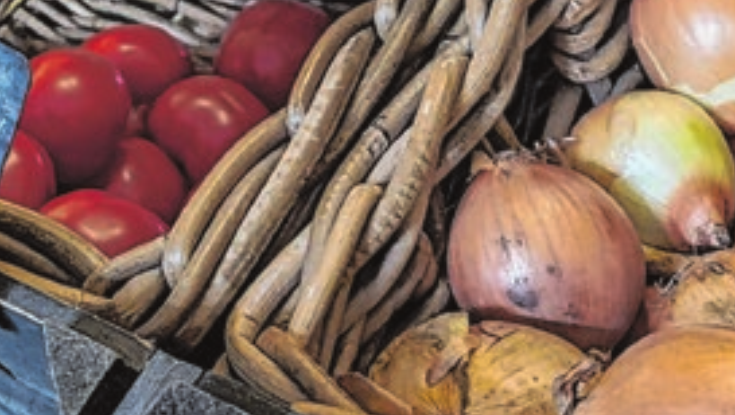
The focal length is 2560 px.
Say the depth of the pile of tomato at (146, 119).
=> roughly 987 millimetres
